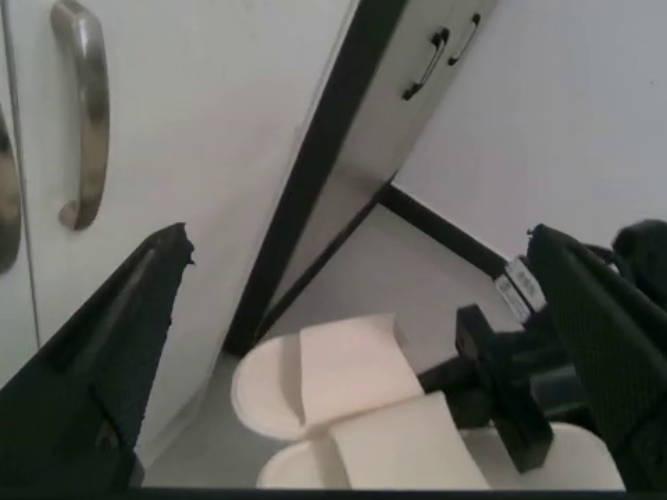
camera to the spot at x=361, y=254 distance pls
128.2 centimeters

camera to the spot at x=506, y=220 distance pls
128.4 centimeters

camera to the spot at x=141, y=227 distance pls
28.8 centimeters

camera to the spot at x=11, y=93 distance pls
17.2 centimeters

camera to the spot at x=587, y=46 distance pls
101.3 centimeters

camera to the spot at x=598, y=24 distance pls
98.4 centimeters

